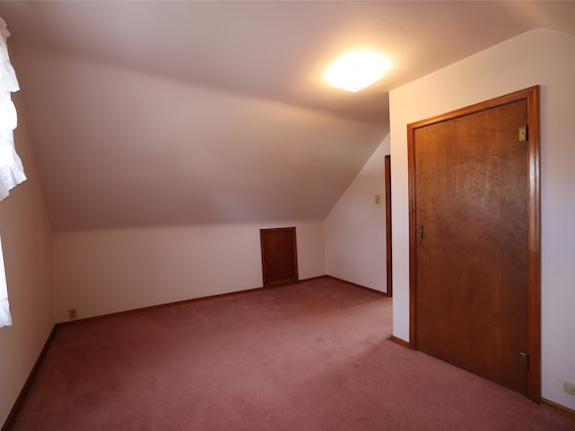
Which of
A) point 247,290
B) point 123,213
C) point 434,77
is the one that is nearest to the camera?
point 434,77

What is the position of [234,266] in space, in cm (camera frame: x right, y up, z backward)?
(-77, -75, -426)

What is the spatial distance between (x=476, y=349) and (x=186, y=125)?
2910mm

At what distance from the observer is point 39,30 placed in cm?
159

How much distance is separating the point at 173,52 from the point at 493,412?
2.89 metres

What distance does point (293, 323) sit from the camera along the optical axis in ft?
10.3

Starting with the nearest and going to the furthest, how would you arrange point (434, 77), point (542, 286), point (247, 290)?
1. point (542, 286)
2. point (434, 77)
3. point (247, 290)

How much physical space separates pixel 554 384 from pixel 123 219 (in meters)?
3.96

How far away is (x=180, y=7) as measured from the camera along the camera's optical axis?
56.8 inches

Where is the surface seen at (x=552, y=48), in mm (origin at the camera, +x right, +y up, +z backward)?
(1511, 952, -1732)

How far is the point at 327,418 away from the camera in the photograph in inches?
67.0

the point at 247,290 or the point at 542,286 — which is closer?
the point at 542,286

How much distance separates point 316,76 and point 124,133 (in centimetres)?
170

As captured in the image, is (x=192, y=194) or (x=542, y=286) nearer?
(x=542, y=286)

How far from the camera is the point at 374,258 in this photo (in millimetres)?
4147

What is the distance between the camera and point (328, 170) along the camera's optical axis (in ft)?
13.2

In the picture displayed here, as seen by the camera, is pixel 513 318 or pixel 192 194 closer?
pixel 513 318

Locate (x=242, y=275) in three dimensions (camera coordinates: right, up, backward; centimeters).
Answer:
(-67, -88, -431)

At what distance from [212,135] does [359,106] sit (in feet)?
4.85

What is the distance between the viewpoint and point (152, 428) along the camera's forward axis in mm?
1638

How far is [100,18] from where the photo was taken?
1.50m

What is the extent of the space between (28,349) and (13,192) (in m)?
1.14

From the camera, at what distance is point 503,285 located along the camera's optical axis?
1972 millimetres
